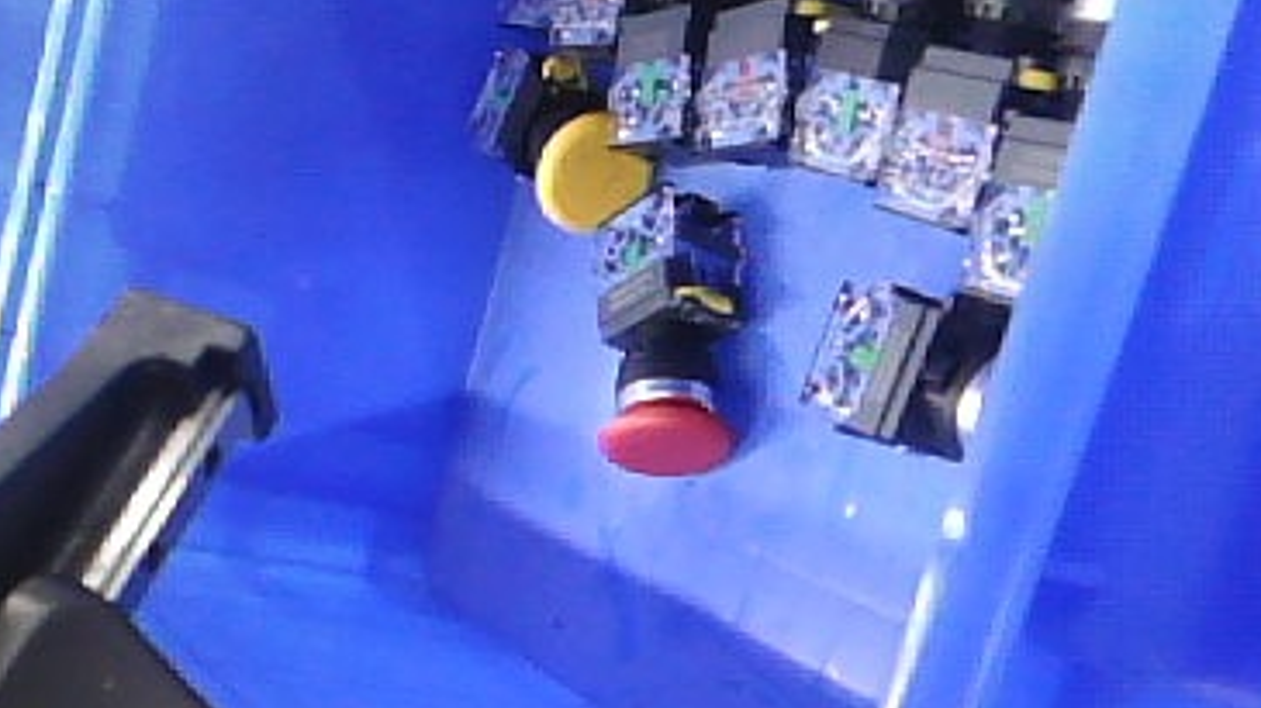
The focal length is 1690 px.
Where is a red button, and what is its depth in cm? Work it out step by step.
Position in the image: (668, 436)
Edges: (599, 438), (734, 438)
Span in pixels = 734 - 599 = 135 px
True span ~ 3.9 cm
Depth = focal length * true span / span in pixels = 1690 * 3.9 / 135 = 48.8 cm
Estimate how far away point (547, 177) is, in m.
0.521
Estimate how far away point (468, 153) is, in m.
0.600
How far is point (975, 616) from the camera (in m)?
0.189
